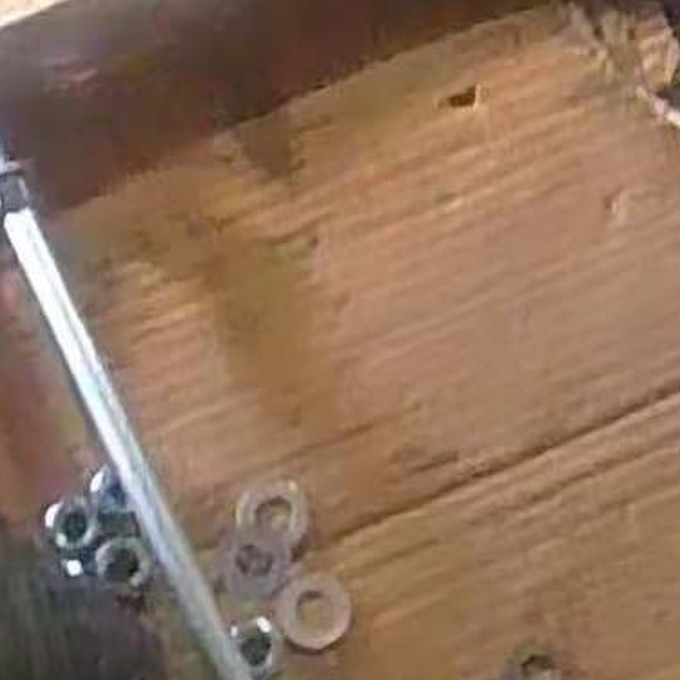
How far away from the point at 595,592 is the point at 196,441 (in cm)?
14.9

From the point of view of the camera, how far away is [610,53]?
51.3cm

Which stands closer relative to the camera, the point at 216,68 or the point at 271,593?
the point at 271,593

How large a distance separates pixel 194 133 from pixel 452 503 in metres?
0.169

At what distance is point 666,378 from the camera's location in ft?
1.564

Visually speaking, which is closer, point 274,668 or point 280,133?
point 274,668

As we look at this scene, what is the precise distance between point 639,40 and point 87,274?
0.759ft

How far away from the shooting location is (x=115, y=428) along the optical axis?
459mm

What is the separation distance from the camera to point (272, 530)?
465 mm

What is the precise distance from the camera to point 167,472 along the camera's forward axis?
0.471m

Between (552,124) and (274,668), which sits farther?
(552,124)

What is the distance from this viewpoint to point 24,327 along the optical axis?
0.488 meters

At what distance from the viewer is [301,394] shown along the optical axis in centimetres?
47.9

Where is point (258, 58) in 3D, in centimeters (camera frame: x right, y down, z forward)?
(-3.1, -10.7, 50.5)

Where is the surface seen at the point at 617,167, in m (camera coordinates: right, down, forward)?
(0.105, -0.065, 0.500)

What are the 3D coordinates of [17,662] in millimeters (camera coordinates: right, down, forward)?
(-106, 106, 442)

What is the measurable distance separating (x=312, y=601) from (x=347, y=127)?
0.580 ft

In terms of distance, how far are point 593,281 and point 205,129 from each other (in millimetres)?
157

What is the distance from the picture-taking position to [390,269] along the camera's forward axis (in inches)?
19.35

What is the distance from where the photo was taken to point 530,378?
0.479m
